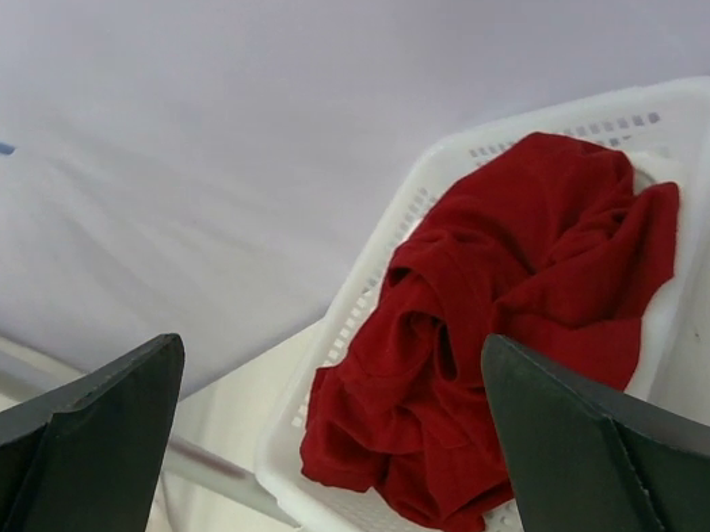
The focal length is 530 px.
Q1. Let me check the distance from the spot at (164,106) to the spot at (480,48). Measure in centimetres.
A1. About 29 centimetres.

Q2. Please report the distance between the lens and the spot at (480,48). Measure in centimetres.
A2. About 46 centimetres.

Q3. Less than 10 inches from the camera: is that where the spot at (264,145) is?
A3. Nope.

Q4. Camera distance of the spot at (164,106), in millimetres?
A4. About 487 millimetres.

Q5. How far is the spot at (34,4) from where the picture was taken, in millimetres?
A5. About 428 millimetres.

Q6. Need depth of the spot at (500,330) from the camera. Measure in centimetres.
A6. About 29 centimetres.

